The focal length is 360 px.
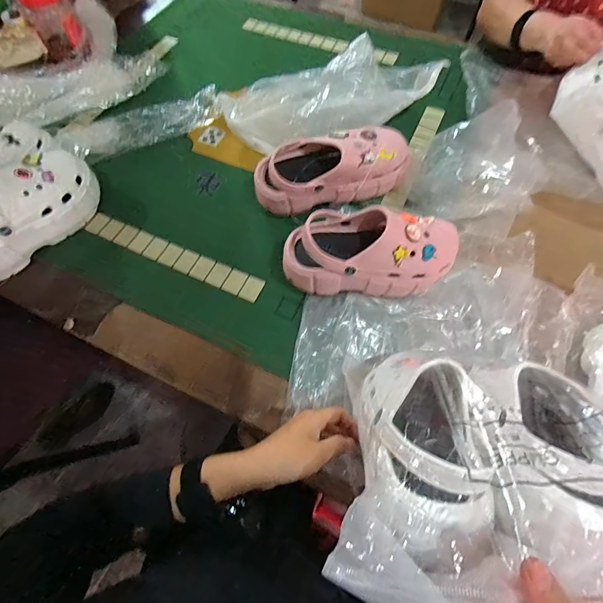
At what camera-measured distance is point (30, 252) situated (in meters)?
0.567

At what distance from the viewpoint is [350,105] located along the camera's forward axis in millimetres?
628

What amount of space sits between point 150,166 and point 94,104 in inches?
7.36

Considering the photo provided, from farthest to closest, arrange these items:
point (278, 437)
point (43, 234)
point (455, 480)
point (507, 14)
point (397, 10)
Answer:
point (397, 10) > point (507, 14) > point (43, 234) > point (278, 437) > point (455, 480)

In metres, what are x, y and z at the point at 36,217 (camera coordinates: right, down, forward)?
(-0.397, -0.126, 0.539)

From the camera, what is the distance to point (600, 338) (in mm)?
484

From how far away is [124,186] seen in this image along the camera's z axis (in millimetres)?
647

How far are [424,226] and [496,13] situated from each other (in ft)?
2.140

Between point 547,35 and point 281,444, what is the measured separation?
85.6 centimetres

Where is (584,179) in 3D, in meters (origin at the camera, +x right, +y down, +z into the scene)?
(0.499, -0.215, 0.635)

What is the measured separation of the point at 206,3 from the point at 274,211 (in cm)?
64.8

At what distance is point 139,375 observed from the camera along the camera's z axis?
3.676ft

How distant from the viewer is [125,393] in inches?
43.04

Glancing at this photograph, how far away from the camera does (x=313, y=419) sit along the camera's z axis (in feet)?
1.265

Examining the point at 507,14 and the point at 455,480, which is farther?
the point at 507,14

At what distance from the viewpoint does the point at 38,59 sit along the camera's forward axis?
73.2 centimetres

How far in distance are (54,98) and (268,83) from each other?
0.426 meters

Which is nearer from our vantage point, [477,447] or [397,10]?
[477,447]

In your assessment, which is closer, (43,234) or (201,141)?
(43,234)

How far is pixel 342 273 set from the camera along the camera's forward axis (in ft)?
1.641

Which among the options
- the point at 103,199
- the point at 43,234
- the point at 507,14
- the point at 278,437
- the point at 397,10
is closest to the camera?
the point at 278,437

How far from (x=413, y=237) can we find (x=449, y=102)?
43.8 cm

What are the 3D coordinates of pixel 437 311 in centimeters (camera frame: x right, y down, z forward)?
(20.7, 1.6, 54.8)
